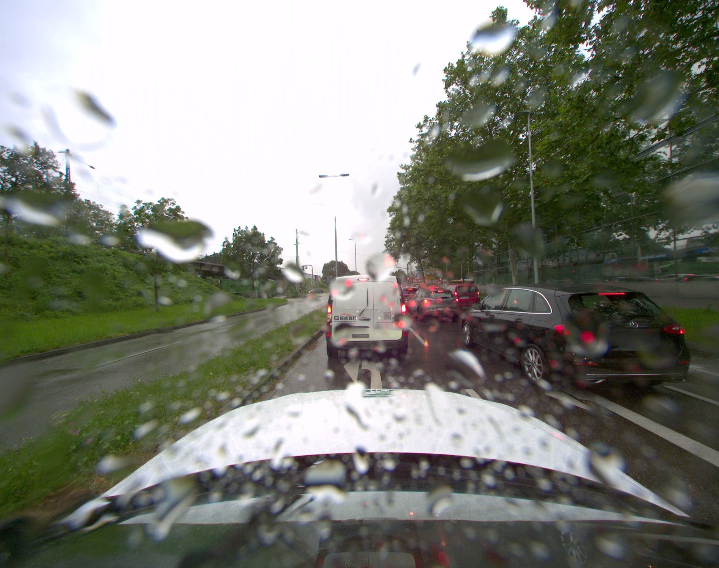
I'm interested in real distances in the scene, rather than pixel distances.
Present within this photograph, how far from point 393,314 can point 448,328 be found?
6.46 metres

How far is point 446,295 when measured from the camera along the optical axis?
11.3 meters

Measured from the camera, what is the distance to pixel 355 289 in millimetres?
5626

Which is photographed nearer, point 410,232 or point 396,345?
point 396,345

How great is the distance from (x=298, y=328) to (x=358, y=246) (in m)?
4.09

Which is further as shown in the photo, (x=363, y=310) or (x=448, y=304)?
(x=448, y=304)

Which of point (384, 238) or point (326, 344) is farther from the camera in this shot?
point (384, 238)

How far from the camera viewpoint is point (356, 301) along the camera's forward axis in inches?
221

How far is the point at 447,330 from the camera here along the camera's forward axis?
11185 mm

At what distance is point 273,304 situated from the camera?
28.3 meters

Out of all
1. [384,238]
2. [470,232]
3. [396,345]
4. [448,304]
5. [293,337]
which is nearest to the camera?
[396,345]

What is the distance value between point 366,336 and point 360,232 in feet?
6.88

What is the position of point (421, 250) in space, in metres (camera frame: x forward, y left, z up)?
(38.06, -8.62, 4.58)

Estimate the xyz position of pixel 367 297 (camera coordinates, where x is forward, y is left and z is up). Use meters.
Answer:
(5.59, -0.17, -0.27)

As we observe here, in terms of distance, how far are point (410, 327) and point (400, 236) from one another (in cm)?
2954

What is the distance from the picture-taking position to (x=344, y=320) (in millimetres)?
5615

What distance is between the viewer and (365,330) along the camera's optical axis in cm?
552

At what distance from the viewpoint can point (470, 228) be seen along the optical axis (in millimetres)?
20624

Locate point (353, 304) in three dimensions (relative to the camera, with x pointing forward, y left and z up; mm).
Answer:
(5615, 114, -408)

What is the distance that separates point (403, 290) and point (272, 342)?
343 centimetres

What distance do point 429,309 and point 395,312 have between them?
20.1 feet

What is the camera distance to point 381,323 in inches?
219

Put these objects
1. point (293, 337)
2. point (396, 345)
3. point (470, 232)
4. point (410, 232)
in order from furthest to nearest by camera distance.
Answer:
point (410, 232)
point (470, 232)
point (293, 337)
point (396, 345)
